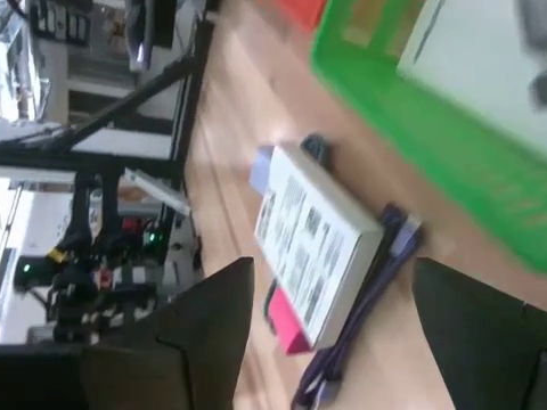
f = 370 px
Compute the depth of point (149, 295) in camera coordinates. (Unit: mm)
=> The camera is 830 millimetres from point (149, 295).
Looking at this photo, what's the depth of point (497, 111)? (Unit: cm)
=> Point (497, 111) sits about 14.2 centimetres away.
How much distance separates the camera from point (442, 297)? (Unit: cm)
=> Depth: 8.5 centimetres.
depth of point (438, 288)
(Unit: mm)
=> About 87 millimetres from the camera.
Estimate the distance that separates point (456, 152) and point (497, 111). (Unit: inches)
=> About 1.6 inches, straight-line.
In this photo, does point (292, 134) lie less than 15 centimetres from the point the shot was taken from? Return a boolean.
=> false
